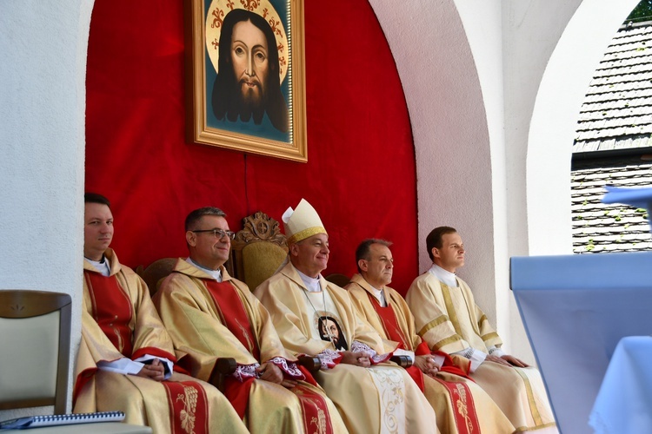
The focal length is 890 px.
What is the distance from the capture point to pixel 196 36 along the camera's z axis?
5.69 m

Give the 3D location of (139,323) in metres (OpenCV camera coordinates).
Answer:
(-0.96, 0.55, 4.59)

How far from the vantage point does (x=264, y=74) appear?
20.4 feet

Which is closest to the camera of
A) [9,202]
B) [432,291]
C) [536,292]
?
[536,292]

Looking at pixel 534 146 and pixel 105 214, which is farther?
pixel 534 146

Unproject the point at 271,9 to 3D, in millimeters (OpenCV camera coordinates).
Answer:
(-385, -1470, 6344)

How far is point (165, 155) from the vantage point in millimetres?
5516

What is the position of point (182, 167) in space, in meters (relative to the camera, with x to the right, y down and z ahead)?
(-0.90, -0.31, 5.63)

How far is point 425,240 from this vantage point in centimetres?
781

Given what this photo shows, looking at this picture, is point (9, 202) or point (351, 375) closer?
point (9, 202)

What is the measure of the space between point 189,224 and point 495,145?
344 cm

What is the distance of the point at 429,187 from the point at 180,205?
114 inches

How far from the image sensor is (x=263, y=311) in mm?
5258

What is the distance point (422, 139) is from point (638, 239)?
13.8ft

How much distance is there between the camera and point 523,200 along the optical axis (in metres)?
7.73

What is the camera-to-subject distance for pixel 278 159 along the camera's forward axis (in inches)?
250

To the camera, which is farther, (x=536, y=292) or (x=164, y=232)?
(x=164, y=232)

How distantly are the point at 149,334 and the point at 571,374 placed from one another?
2944 mm

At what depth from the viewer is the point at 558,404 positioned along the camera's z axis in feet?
6.43

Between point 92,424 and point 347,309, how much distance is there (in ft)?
9.08

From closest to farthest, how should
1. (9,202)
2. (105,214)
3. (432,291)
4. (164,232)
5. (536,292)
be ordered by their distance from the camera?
(536,292) → (9,202) → (105,214) → (164,232) → (432,291)

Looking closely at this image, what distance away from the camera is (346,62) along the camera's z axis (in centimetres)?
719

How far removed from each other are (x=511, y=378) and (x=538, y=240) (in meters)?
1.90
